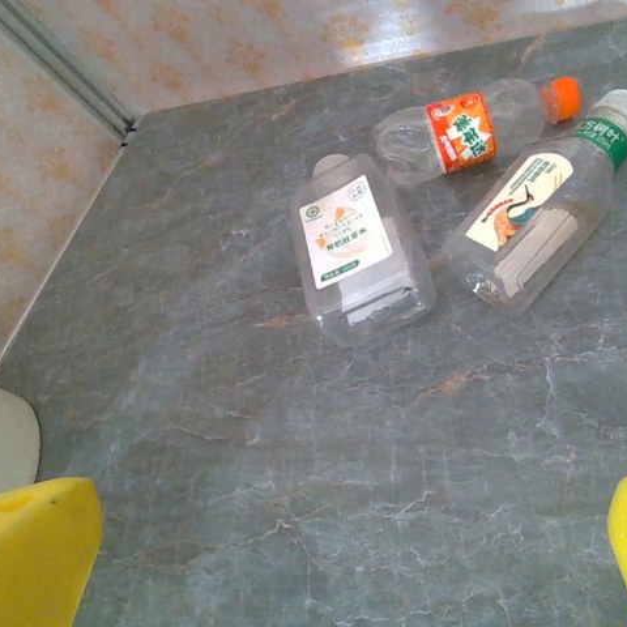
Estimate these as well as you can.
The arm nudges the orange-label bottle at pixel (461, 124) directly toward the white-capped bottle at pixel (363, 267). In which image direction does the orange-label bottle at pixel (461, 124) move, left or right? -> Left.
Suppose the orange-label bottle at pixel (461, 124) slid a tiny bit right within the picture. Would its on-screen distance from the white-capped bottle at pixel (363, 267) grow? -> Yes.
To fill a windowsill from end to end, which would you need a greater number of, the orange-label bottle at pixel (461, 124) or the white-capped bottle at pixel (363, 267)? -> The orange-label bottle.
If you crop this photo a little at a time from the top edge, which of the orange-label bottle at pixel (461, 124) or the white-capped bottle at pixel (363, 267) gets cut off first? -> The orange-label bottle.
